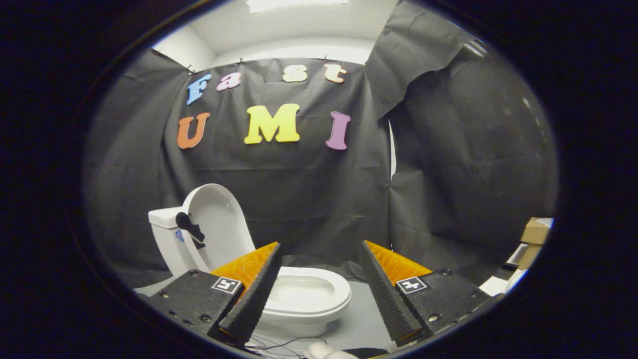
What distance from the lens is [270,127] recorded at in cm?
103.3

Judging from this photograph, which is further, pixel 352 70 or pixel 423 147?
pixel 352 70

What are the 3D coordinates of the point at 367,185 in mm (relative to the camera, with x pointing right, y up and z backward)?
(319, -28, -1152)

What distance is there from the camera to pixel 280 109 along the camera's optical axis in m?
1.038

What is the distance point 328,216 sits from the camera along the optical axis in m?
1.193

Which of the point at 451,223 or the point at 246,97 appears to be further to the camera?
the point at 246,97

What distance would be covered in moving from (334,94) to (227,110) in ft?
2.842

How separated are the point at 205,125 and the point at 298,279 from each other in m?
1.338

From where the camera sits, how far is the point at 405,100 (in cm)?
73.6

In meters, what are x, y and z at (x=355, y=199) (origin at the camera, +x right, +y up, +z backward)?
(0.238, -0.154, -1.192)

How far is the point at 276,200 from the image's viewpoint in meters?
1.107

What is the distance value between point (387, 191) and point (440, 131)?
65.9cm

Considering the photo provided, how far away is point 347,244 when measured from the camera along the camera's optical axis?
1.180 metres

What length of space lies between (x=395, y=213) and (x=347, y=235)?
42.9 cm

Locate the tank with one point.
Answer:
(163, 220)

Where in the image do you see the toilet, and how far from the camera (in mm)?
[299,294], 496 mm

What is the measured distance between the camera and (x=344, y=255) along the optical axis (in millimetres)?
1164

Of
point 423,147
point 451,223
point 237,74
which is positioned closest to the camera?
point 451,223

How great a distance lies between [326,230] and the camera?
1194mm
